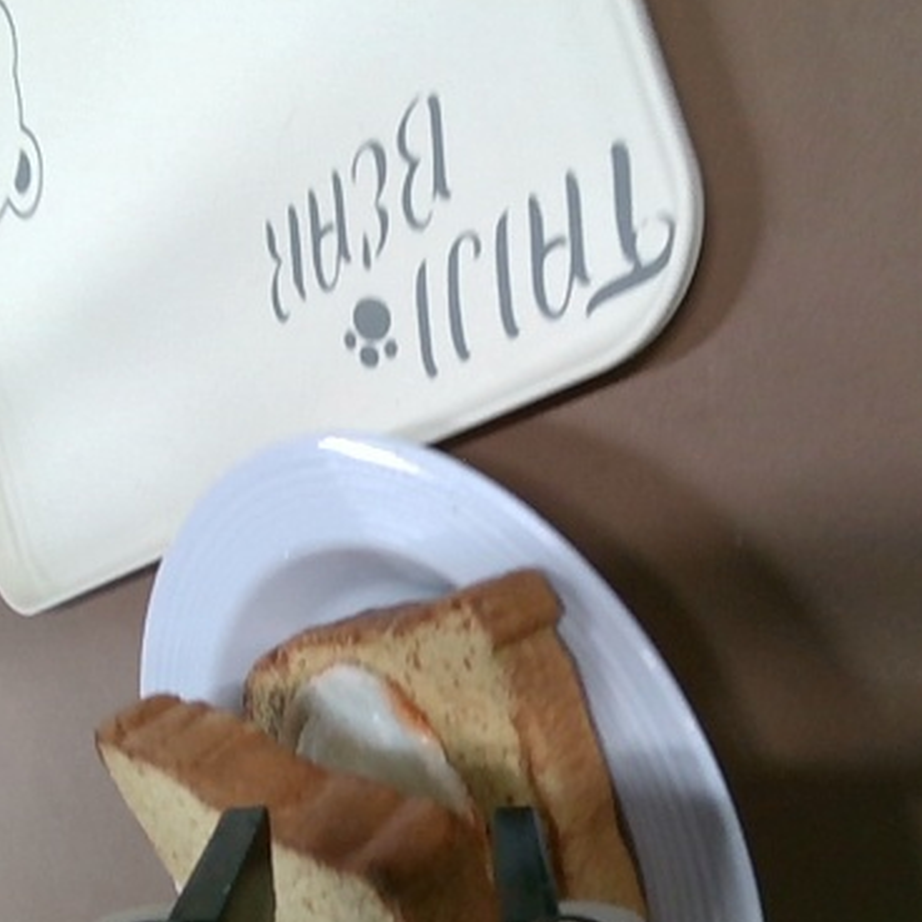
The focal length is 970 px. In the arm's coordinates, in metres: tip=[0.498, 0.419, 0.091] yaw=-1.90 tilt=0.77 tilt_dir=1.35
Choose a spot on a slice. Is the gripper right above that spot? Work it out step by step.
Slice: at (477, 660)
Where the gripper would land: (463, 808)
Gap right in the image ≈ -0.014 m
Gap up in the image ≈ 0.020 m
Image right, in the arm's axes = (cos(yaw), sin(yaw)) = (cos(-1.90), sin(-1.90)) = (-0.323, -0.946)
Image up, in the arm's axes = (-sin(yaw), cos(yaw)) = (0.946, -0.323)
Move = gap right · image right + gap up · image up = -0.014 · (-0.323, -0.946) + 0.020 · (0.946, -0.323) = (0.023, 0.007) m
New position = tip + move = (0.498, 0.419) + (0.023, 0.007) = (0.521, 0.426) m
Length of the move = √(0.023² + 0.007²) = 0.024 m
Lined up (within 0.02 m)? 0.024 ≥ 0.02, so no
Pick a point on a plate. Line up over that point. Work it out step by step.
Plate: at (321, 529)
Where the gripper would land: (463, 808)
Gap right in the image ≈ -0.084 m
Gap up in the image ≈ 0.034 m
Image right, in the arm's axes = (cos(yaw), sin(yaw)) = (cos(-1.90), sin(-1.90)) = (-0.323, -0.946)
Image up, in the arm's axes = (-sin(yaw), cos(yaw)) = (0.946, -0.323)
Move = gap right · image right + gap up · image up = -0.084 · (-0.323, -0.946) + 0.034 · (0.946, -0.323) = (0.059, 0.068) m
New position = tip + move = (0.498, 0.419) + (0.059, 0.068) = (0.557, 0.487) m
Length of the move = √(0.059² + 0.068²) = 0.090 m
Already lined up (within 0.02 m)? 0.090 ≥ 0.02, so no
